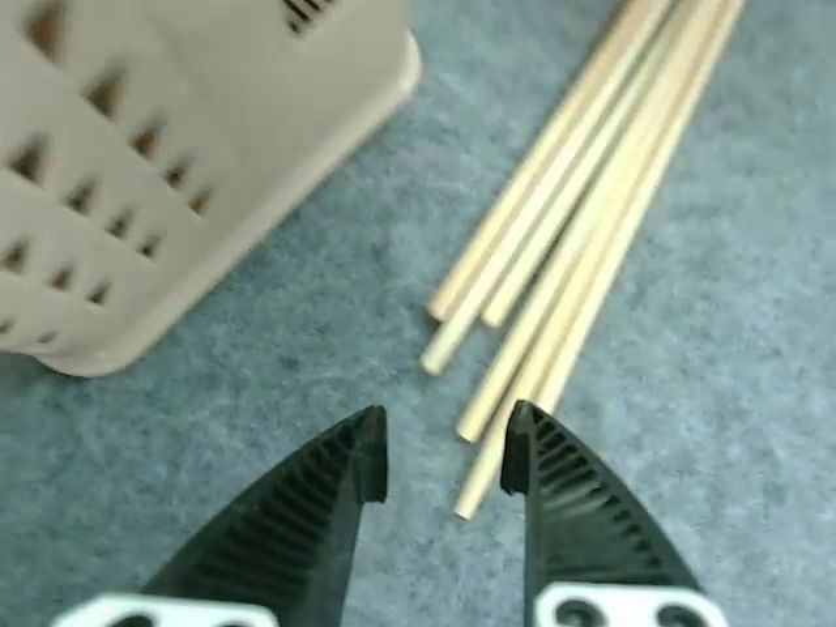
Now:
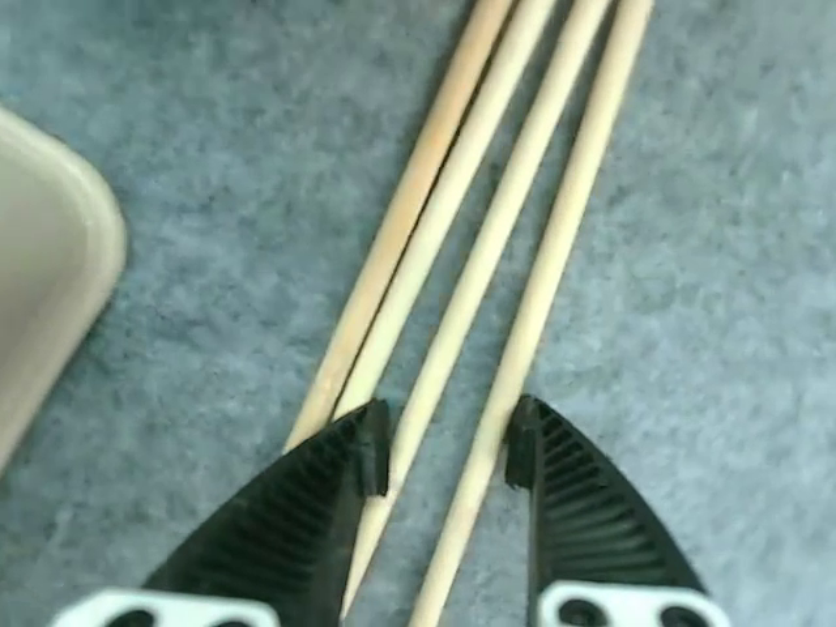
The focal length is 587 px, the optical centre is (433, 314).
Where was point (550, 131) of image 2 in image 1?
[682, 66]
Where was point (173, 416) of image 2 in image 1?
[420, 186]
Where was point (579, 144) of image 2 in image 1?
[699, 75]
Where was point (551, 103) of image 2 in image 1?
[684, 52]
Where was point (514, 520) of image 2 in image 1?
[641, 302]
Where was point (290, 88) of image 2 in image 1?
[533, 21]
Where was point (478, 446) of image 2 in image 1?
[622, 241]
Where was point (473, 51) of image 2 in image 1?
[641, 19]
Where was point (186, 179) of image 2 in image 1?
[463, 55]
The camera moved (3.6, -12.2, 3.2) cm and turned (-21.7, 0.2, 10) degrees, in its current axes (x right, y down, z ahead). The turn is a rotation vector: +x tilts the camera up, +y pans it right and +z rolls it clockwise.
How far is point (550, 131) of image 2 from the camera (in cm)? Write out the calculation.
In image 1: (682, 66)
Lens distortion: small
Corrected for the turn = (682, 66) rotated by (21.7, -0.2, -10) degrees = (672, -323)
Disparity in y = -323 - 131 = -454 px
Pixels from centre = -323 - 314 = -637 px
Depth = (focal length * move down - pixels from centre * move ahead) / disparity = (587 * (-12.2) - (-637) * 3.2) / (-454) = (-7161.4 - (-2038.4)) / (-454) = -5123 / (-454) = 11.3 cm
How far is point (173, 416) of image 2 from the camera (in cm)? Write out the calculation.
In image 1: (420, 186)
Lens distortion: small
Corrected for the turn = (420, 186) rotated by (21.7, -0.2, -10) degrees = (368, -75)
Disparity in y = -75 - 416 = -491 px
Pixels from centre = -75 - 314 = -389 px
Depth = (focal length * move down - pixels from centre * move ahead) / disparity = (587 * (-12.2) - (-389) * 3.2) / (-491) = (-7161.4 - (-1244.8)) / (-491) = -5916.6 / (-491) = 12.1 cm
